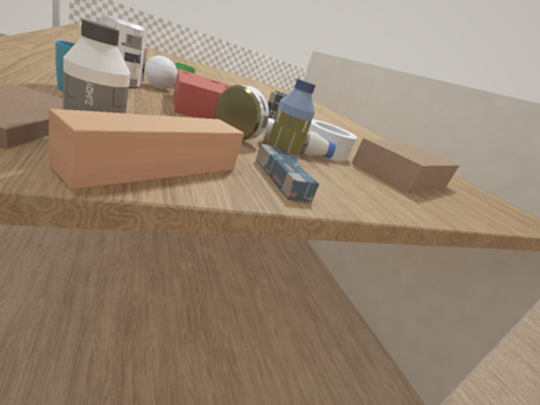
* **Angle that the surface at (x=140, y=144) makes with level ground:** 90 deg
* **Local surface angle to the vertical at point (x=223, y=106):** 0 deg
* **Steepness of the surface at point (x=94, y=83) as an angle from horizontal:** 89 deg
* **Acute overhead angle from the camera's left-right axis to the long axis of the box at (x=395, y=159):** 42 deg
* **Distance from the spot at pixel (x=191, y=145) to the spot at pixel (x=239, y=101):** 0.188 metres
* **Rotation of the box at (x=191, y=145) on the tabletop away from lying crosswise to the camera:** 51 deg
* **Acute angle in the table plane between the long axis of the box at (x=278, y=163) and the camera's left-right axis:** 68 deg
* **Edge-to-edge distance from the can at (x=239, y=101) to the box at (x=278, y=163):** 0.049 metres
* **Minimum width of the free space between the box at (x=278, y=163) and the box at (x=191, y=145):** 0.047 metres
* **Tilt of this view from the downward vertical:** 65 deg
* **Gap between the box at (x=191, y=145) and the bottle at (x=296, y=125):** 0.107 metres
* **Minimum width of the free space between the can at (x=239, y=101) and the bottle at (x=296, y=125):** 0.011 metres
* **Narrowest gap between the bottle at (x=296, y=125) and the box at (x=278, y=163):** 0.018 metres
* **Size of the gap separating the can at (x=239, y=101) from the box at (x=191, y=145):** 0.093 metres
